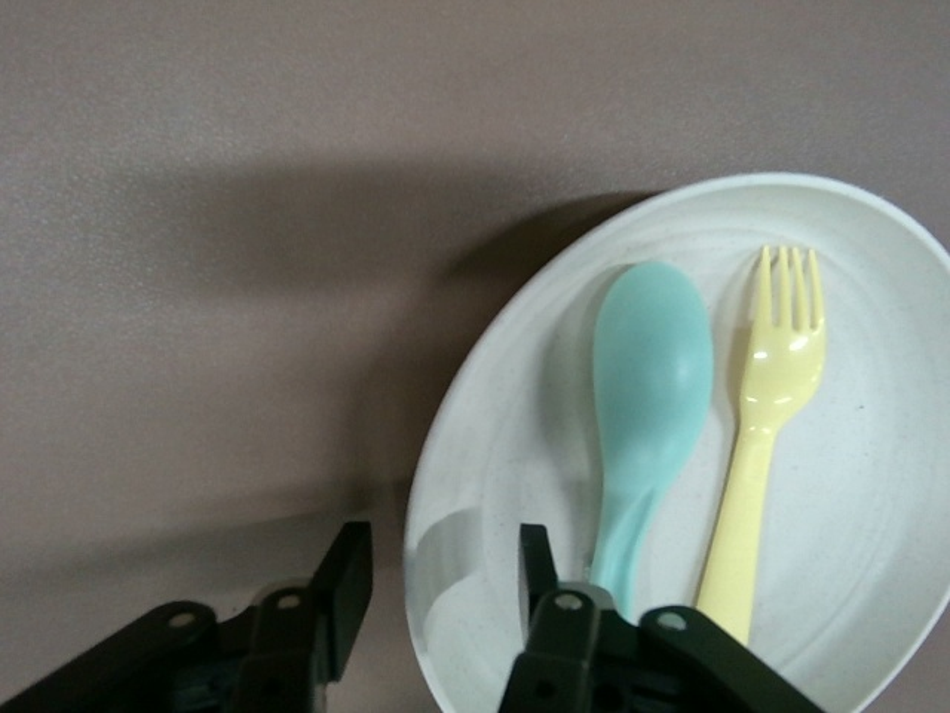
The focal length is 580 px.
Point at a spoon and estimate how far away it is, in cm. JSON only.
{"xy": [650, 330], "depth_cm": 15.2}
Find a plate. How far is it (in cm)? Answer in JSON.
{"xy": [852, 590], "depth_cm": 21.2}
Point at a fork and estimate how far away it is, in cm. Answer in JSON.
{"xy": [787, 342], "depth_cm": 17.4}
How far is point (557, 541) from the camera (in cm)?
17.9
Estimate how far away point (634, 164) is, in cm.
15.7
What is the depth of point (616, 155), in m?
0.155
